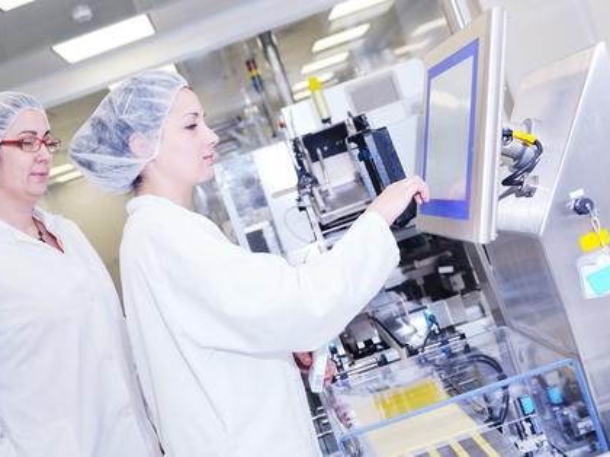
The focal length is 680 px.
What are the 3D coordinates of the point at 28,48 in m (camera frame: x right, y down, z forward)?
(-1.39, -0.91, 3.33)

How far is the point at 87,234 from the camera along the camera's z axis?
4509 mm

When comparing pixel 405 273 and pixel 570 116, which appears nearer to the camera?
pixel 570 116

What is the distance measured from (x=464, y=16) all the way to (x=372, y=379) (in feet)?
8.09

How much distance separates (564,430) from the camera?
1.17m

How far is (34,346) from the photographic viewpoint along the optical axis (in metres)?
1.46

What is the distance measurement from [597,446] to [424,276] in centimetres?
115

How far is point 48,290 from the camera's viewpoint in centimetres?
151

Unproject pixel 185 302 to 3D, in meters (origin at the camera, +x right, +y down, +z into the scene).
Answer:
(-0.19, 0.12, 1.07)

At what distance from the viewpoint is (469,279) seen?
2.17 metres

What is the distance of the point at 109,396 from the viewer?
1.55 m

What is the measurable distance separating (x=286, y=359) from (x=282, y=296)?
25 cm

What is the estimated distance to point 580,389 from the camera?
111 centimetres

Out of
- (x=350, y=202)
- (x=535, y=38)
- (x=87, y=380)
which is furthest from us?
(x=535, y=38)

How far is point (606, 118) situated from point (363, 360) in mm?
1099

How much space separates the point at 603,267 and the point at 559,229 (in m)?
0.10

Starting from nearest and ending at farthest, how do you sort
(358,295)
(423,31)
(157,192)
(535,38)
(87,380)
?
(358,295) < (157,192) < (87,380) < (535,38) < (423,31)

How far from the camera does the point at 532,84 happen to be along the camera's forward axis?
144cm

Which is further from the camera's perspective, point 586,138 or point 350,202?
point 350,202

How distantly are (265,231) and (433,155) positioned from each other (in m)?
1.75

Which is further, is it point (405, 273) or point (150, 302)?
point (405, 273)

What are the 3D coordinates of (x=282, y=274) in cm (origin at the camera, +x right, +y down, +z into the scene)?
(-3, 7, 103)

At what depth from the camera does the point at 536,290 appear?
1.30 metres
